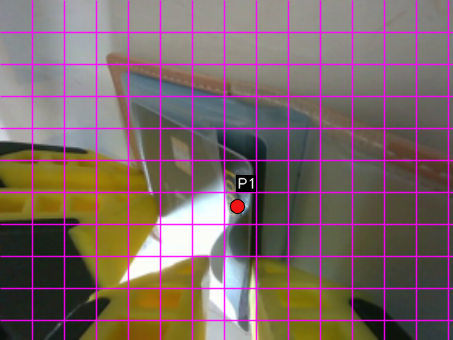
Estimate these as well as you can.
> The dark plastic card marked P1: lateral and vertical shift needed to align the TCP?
0.002 metres right / 0.024 metres up
